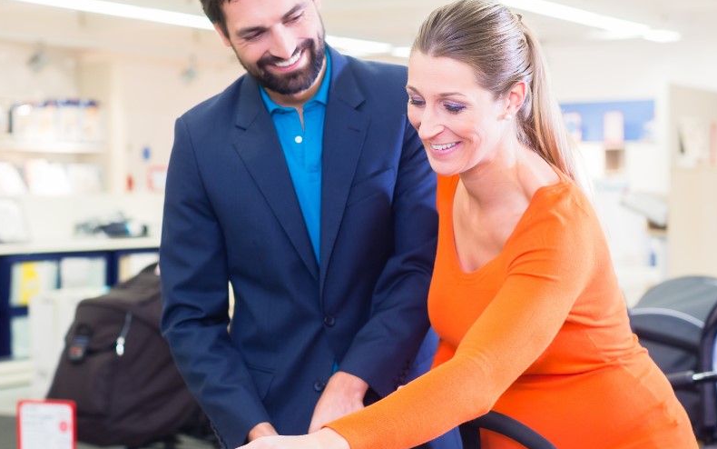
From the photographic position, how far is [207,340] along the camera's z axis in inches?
76.2

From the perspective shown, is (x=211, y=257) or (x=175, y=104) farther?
(x=175, y=104)

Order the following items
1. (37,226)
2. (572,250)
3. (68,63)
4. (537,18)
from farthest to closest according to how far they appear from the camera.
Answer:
(68,63), (537,18), (37,226), (572,250)

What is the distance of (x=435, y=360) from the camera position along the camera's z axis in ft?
5.86

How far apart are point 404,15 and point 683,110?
202 inches

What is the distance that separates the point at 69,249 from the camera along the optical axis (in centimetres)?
852

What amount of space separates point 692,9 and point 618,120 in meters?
1.62

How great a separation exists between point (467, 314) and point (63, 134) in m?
10.7

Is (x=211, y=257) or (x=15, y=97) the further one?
(x=15, y=97)

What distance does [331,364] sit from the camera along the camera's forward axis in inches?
75.8

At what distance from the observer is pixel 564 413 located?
5.46 ft

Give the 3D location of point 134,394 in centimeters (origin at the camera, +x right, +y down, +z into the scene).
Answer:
(-95, 72, 475)

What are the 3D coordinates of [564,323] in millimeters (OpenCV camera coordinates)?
(299, 143, 1620)

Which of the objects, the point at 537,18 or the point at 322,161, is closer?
the point at 322,161

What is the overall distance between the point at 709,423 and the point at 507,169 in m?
2.27

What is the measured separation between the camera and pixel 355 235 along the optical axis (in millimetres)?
1905

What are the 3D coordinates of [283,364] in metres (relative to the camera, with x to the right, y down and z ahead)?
(-0.13, 0.24, 1.93)

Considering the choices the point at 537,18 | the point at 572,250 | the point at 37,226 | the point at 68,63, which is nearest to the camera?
the point at 572,250

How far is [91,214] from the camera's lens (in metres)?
9.05

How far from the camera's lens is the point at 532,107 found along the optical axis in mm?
1718

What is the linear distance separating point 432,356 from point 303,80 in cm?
59

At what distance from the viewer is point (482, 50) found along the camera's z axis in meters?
1.60

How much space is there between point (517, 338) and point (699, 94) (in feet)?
27.1
